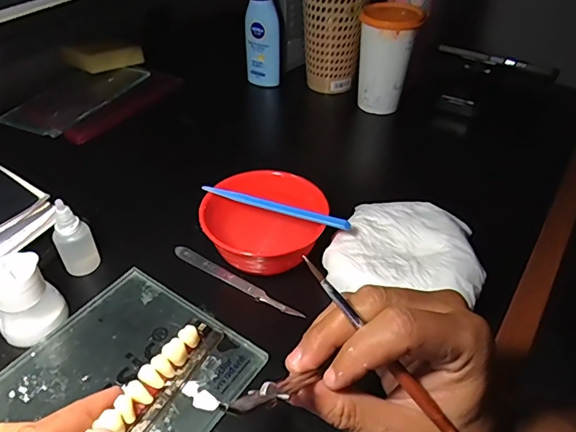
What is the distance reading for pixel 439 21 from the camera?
40.86 inches

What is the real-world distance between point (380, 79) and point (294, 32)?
7.07 inches

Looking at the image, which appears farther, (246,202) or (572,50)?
(572,50)

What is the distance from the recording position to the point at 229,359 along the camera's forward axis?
0.347 meters

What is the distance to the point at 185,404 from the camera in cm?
31.6

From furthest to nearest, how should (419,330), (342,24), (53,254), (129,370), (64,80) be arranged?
(64,80) > (342,24) > (53,254) > (129,370) > (419,330)

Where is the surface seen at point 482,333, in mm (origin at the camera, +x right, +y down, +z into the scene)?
(93, 57, 228)

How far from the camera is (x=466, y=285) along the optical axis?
1.190ft

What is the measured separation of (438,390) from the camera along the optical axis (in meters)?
0.232

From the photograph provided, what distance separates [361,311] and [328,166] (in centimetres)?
51.6

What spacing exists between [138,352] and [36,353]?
77 mm

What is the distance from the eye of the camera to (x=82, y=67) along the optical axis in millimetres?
688

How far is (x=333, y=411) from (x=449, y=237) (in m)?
0.212

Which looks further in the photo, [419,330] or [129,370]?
[129,370]

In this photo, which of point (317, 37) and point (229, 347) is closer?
point (229, 347)

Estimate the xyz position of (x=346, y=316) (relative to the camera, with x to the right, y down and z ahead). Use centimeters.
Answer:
(2.8, 5.0, 23.1)

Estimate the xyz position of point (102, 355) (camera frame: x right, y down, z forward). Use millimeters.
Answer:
(-141, 106, 347)

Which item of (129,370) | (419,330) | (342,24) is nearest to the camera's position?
(419,330)

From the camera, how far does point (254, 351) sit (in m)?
0.354

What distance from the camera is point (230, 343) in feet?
1.170

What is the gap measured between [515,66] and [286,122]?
32.4 cm

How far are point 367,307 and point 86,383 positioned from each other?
0.218m

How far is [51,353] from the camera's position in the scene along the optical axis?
0.344 meters
